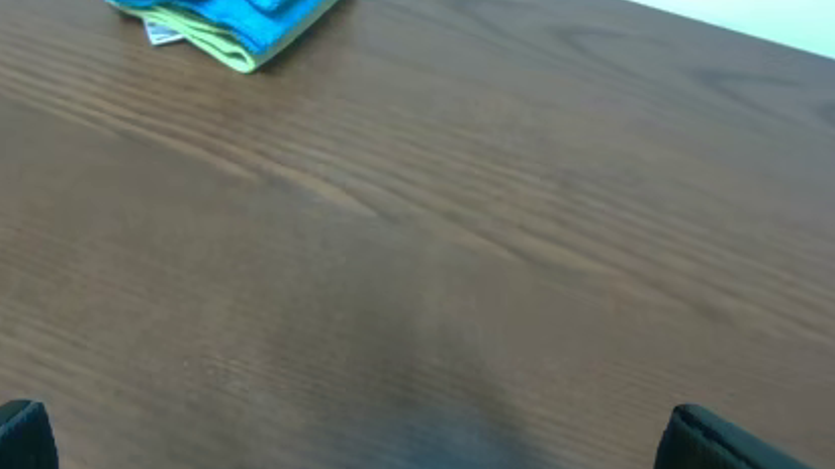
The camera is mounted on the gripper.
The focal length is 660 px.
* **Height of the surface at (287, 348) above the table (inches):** 0
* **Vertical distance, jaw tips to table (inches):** 5
